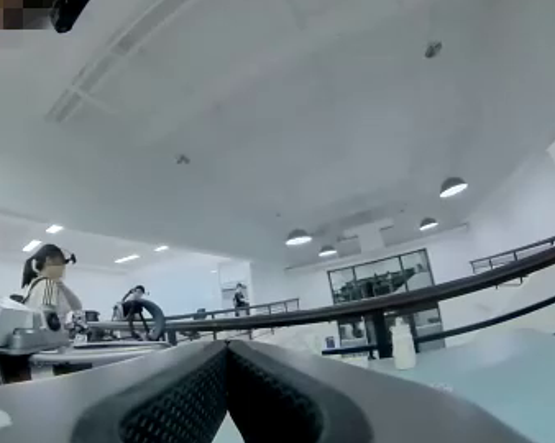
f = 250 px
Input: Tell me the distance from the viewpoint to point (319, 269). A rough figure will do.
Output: 710 cm.
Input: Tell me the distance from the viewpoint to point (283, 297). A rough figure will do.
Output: 662 cm.
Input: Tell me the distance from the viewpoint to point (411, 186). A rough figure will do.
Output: 647 cm.
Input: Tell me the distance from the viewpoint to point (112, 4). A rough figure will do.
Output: 136 cm.
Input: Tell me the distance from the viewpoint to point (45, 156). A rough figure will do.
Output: 218 cm.
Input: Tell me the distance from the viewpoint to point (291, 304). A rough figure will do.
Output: 657 cm.
